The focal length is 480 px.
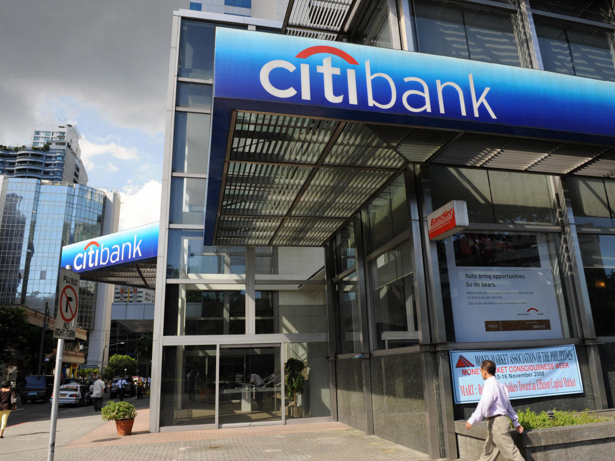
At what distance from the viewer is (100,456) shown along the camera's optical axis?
1025 cm

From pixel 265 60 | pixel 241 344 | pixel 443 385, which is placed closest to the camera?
pixel 265 60

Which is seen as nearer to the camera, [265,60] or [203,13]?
[265,60]

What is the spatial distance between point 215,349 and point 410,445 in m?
6.90

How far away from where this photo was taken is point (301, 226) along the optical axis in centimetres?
1363

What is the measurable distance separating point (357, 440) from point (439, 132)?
7.13 metres

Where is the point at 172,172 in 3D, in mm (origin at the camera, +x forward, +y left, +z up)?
(15575, 4331, 1853)

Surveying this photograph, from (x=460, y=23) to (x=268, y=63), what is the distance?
21.0ft

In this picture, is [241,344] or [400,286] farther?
[241,344]

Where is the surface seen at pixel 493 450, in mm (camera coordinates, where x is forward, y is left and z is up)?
(6924, -2684, -3179)

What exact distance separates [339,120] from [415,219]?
297 centimetres

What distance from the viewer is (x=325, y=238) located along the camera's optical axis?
15226 mm

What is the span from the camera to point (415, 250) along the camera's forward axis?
9112mm

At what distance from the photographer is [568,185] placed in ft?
34.2

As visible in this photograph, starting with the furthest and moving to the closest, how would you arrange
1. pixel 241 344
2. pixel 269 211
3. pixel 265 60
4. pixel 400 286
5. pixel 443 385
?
pixel 241 344 → pixel 269 211 → pixel 400 286 → pixel 443 385 → pixel 265 60

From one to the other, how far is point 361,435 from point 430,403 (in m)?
3.86

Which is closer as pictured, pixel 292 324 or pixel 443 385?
pixel 443 385

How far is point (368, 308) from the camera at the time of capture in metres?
12.1

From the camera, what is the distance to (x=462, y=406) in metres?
8.47

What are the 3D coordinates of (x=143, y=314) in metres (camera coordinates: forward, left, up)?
(28.51, 9.59, -4.93)

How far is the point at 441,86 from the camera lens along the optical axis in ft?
24.5

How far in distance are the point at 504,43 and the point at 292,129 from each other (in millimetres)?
6634

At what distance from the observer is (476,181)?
33.2ft
